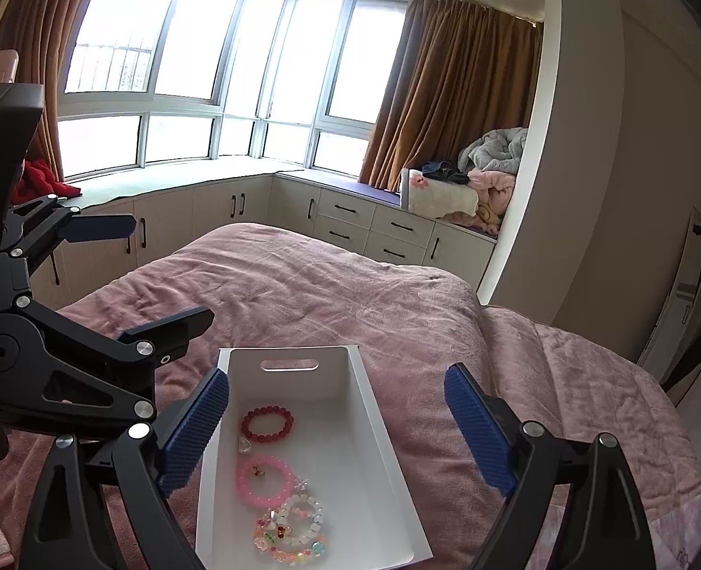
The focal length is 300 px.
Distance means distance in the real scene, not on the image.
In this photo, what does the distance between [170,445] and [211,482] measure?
19.8cm

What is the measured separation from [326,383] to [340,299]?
10.83 inches

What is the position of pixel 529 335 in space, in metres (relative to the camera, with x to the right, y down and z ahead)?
(0.508, 0.142, 0.724)

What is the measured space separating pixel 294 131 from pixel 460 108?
1.395 metres

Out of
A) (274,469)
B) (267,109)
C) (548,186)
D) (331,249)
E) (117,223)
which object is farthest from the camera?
(267,109)

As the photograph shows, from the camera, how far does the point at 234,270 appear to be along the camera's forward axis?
677 millimetres

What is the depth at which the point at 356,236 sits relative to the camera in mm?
1799

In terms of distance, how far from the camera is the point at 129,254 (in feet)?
3.162

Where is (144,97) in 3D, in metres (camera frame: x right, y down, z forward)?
(-1.178, -1.097, 1.154)

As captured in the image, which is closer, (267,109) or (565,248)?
(565,248)

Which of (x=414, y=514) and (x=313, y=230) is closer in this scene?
(x=414, y=514)

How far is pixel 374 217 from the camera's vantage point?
1714 millimetres

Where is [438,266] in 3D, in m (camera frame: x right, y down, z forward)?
(0.518, -0.107, 1.701)

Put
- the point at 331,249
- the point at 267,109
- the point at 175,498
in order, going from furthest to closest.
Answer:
the point at 267,109 > the point at 331,249 > the point at 175,498

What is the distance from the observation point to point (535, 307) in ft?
4.173

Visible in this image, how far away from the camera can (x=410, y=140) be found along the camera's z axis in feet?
6.048

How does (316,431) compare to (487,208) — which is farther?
(487,208)

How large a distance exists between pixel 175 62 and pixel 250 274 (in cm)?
174.9

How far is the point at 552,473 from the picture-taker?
0.052 m

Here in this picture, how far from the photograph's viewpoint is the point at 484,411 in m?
0.084

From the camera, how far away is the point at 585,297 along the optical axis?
1.205 meters

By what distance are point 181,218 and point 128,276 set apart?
73.2 centimetres

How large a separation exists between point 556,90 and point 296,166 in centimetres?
196.7
